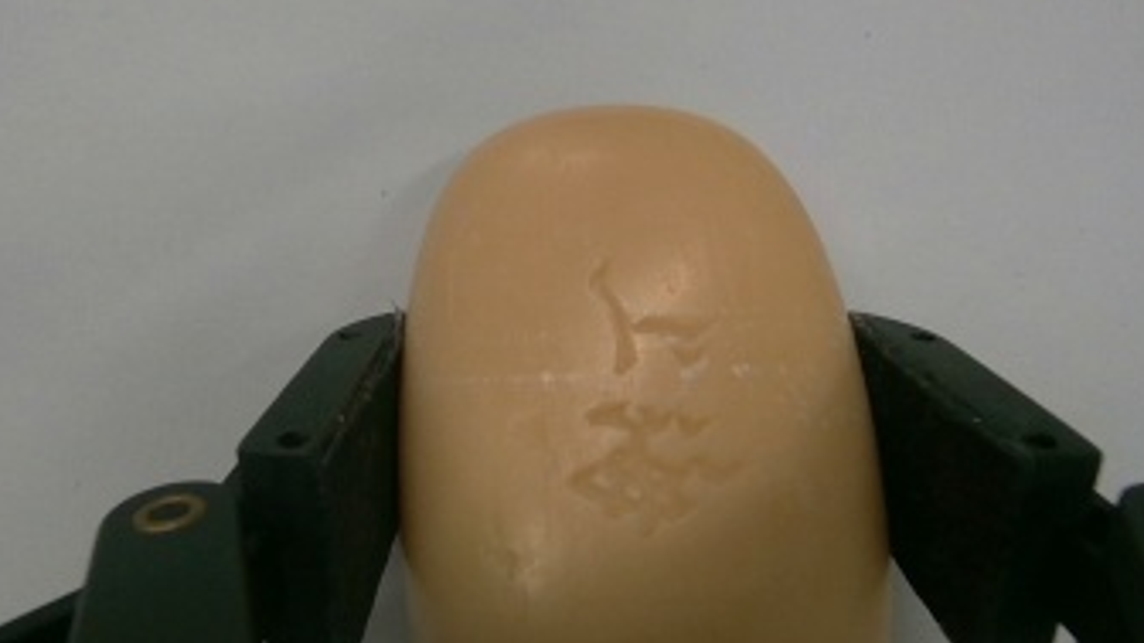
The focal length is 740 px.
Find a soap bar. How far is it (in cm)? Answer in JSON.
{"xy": [645, 546], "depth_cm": 6.8}
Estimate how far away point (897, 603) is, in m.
0.09
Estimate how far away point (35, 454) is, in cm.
10.6
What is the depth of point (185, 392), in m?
0.11
